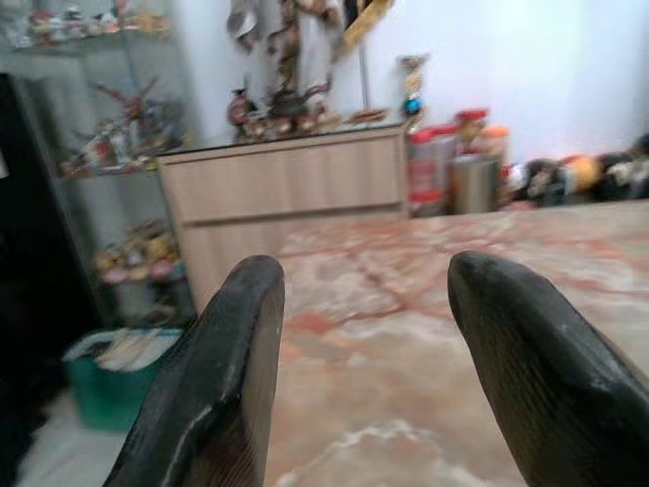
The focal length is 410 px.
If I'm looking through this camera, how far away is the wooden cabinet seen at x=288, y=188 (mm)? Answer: Roughly 934 millimeters from the viewpoint.
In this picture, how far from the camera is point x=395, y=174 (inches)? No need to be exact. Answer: 35 inches, roughly.
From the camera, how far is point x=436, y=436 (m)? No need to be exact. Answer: 0.31 meters, roughly.
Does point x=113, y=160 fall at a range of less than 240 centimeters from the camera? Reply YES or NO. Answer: YES.
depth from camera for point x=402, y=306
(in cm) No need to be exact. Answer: Approximately 50 centimeters.
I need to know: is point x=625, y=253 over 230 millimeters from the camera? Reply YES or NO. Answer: YES.
